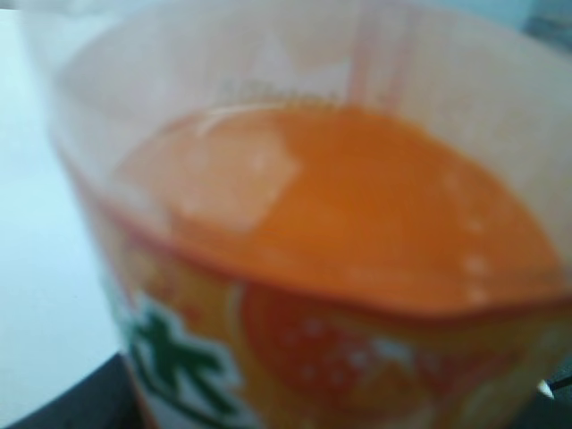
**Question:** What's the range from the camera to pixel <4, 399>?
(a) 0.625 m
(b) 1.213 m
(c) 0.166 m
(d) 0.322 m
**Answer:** c

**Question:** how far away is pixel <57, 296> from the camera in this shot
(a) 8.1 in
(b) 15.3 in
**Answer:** a

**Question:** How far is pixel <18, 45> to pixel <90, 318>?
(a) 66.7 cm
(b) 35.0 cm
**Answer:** b

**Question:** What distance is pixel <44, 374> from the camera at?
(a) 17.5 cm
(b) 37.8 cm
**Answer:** a

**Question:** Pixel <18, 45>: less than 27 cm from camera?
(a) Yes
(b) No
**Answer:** b

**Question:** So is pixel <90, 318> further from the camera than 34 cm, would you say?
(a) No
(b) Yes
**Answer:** a

